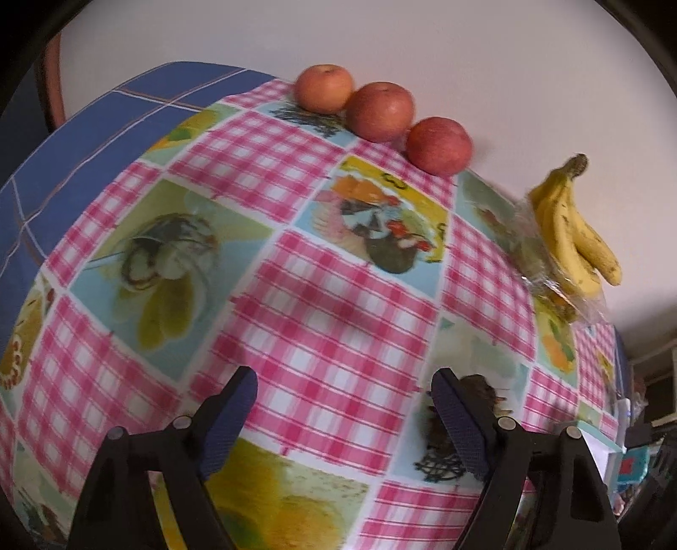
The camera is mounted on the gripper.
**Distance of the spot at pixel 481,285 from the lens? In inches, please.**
~8.1 in

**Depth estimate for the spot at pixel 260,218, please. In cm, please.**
~16.6 cm

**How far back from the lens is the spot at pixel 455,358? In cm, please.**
~17.0 cm

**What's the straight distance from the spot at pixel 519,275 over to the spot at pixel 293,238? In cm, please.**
~24.4 cm

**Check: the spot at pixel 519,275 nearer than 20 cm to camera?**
no

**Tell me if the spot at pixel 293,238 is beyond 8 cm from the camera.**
yes

